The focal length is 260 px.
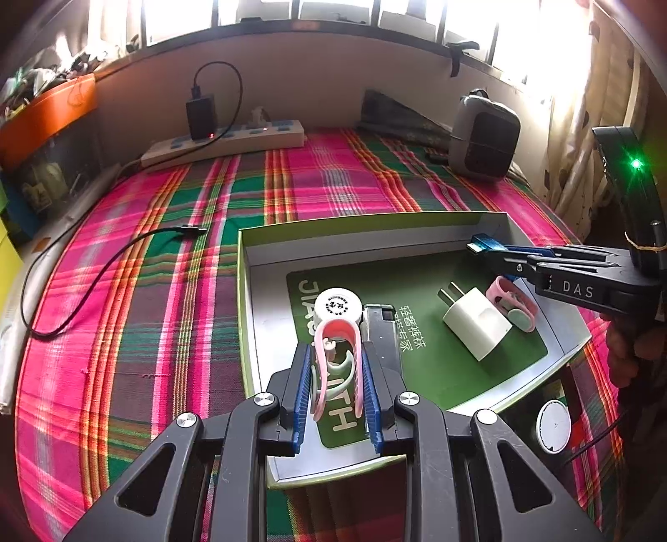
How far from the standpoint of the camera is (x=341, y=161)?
31.6 cm

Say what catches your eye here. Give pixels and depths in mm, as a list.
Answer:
- pink clip (339,326): 128 mm
- plaid bed (167,250): 187 mm
- white charger (477,323): 140 mm

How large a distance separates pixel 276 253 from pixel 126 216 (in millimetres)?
211

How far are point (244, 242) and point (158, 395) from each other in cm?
11.5

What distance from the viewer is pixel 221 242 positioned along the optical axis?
19.7 cm

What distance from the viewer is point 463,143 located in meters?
0.295

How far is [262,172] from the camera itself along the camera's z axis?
279 millimetres

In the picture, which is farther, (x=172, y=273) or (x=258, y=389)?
(x=172, y=273)

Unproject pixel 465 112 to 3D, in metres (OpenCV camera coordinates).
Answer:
(0.187, -0.241, 0.266)

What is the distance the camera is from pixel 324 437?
11.3cm

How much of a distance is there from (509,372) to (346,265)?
14.4 centimetres

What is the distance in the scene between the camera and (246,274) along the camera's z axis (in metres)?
0.157

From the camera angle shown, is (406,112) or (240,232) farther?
(406,112)

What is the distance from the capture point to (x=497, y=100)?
0.389 meters

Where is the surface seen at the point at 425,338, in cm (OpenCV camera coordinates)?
(5.9, 3.5, 15.5)

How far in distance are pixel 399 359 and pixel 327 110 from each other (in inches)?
17.51

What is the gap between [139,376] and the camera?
0.396ft

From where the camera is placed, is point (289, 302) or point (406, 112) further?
point (406, 112)
